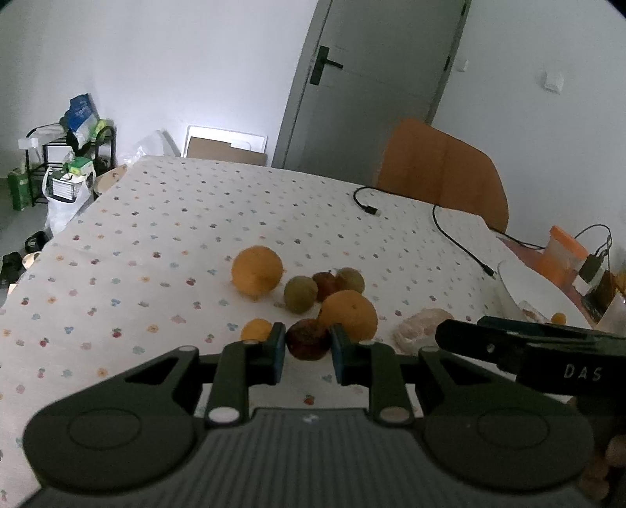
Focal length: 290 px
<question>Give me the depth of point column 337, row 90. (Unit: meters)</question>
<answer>1.403 meters</answer>
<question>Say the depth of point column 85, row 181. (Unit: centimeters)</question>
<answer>108.0 centimeters</answer>
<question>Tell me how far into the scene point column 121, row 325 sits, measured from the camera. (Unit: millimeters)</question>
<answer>159 millimeters</answer>
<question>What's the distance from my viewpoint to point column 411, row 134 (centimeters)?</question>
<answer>67.2 centimeters</answer>
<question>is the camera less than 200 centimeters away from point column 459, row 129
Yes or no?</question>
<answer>yes</answer>
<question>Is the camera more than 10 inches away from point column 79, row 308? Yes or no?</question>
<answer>no</answer>
